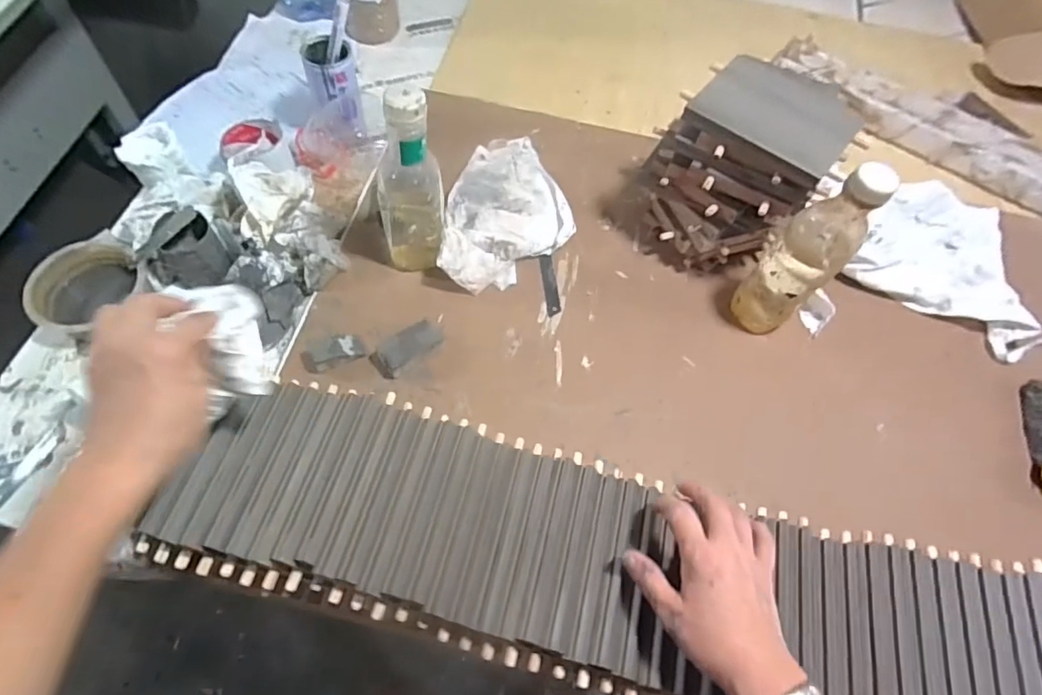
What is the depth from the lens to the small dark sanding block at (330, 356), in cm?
59.1
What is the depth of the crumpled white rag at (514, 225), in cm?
68.1
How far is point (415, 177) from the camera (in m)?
0.551
